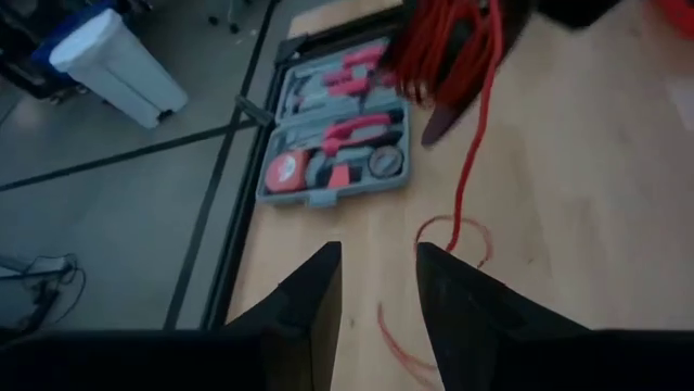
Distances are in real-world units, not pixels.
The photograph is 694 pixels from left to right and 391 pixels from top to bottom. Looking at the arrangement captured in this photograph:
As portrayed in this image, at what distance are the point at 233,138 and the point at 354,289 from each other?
177.4cm

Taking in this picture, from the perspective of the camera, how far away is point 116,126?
2.634 metres

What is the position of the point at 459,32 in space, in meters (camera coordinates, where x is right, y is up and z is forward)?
(0.038, 0.057, 0.120)

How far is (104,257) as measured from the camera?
6.222 ft

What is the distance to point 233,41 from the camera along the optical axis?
8.449ft

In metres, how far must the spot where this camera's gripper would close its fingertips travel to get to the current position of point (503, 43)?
0.084

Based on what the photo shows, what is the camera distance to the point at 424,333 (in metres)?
0.317

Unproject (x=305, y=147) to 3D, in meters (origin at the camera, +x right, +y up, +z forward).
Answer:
(-0.059, 0.069, 0.475)

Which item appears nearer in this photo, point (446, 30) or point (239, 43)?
point (446, 30)

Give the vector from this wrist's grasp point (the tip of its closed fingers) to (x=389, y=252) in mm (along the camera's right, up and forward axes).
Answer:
(33, -38, 263)

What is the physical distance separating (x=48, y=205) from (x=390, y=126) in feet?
9.731

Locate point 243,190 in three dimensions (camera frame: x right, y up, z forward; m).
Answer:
(-0.148, 0.011, 0.489)

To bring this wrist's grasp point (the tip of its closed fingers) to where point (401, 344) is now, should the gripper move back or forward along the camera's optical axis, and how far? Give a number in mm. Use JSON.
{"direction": "forward", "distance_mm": 211}

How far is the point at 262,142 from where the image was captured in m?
0.521

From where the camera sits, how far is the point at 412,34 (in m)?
0.123

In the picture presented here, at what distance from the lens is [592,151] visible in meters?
0.338

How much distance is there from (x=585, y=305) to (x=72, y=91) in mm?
4207

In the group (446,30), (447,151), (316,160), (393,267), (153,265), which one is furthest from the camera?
(153,265)

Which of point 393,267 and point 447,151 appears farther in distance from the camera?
point 447,151

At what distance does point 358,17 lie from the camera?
0.593 metres

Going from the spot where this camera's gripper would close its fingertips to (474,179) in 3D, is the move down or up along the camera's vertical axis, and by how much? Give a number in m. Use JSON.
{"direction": "up", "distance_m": 0.039}

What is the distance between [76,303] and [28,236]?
971 millimetres

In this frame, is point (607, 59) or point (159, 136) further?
point (159, 136)

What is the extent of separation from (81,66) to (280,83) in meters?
1.990

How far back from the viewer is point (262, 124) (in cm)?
53.3

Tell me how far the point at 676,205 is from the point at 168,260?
1.825 metres

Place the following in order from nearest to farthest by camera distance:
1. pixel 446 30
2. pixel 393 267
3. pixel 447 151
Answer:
pixel 446 30 → pixel 393 267 → pixel 447 151
